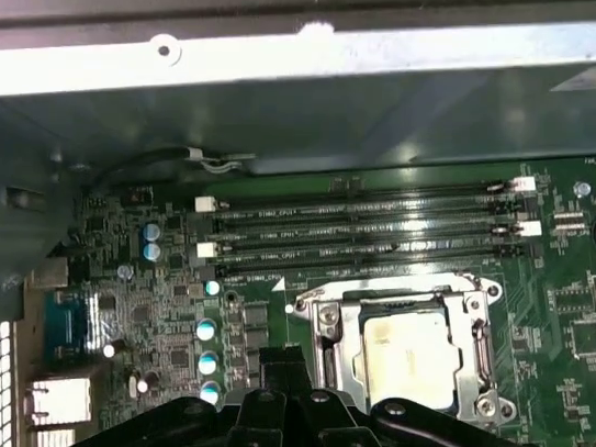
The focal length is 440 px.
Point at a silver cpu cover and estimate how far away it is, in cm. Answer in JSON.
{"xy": [408, 337], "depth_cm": 19.9}
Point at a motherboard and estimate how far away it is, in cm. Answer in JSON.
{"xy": [446, 288], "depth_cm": 20.7}
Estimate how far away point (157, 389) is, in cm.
20.1
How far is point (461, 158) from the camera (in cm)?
21.0
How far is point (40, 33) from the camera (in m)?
0.064
